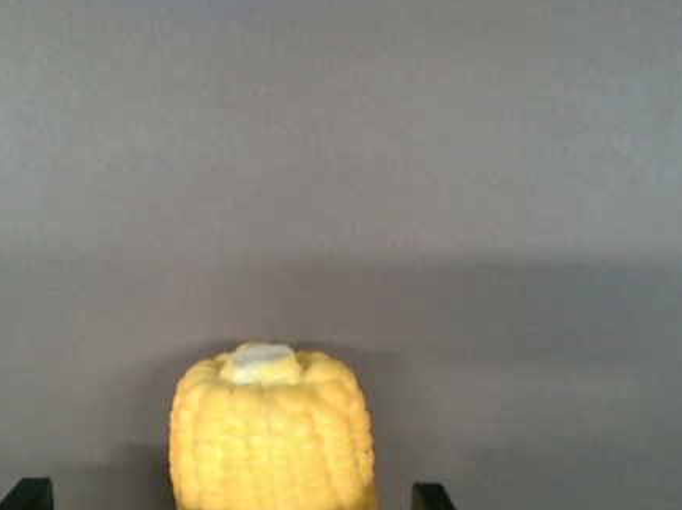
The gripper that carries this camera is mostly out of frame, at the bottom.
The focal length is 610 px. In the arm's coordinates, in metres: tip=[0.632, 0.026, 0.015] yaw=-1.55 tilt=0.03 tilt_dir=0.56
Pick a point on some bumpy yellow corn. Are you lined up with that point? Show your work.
Bumpy yellow corn: at (274, 509)
Where the gripper would land: (237, 496)
Gap right in the picture ≈ 0.010 m
Gap up in the picture ≈ 0.009 m (measured in the arm's xy plane; from this camera angle, the point appears below the landing spot)
Picture right, in the arm's axes = (cos(yaw), sin(yaw)) = (cos(-1.55), sin(-1.55)) = (0.021, -1.000)
Picture up, in the arm's axes = (-sin(yaw), cos(yaw)) = (1.000, 0.021)
Move = gap right × picture right + gap up × picture up = 0.010 × (0.021, -1.000) + 0.009 × (1.000, 0.021) = (0.009, -0.010) m
New position = tip + move = (0.632, 0.026) + (0.009, -0.010) = (0.641, 0.016) m
Distance to move = √(0.009² + (-0.010)²) = 0.013 m
Lined up (within 0.02 m)? 0.013 < 0.02, so yes
